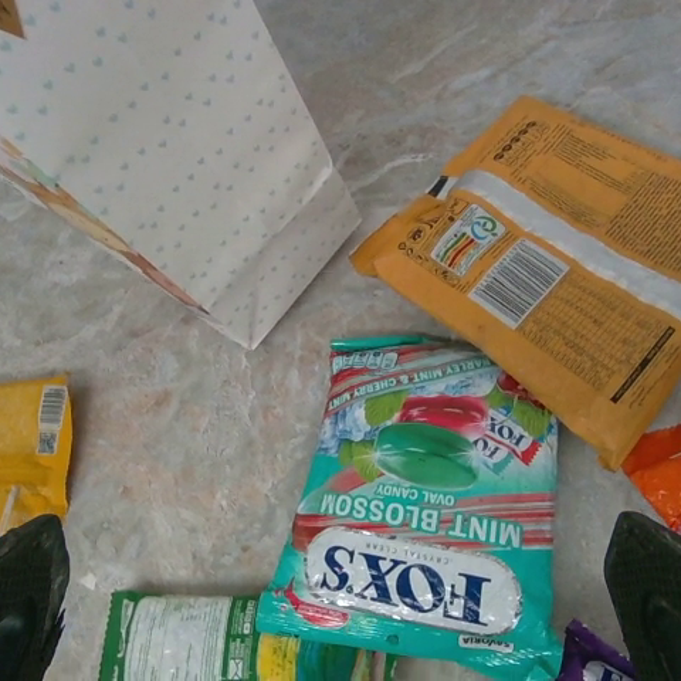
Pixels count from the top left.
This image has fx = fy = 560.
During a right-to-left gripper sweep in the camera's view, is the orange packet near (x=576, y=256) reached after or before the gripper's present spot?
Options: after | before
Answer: before
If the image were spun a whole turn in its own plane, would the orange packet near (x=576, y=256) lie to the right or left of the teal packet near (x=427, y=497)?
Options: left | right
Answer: right
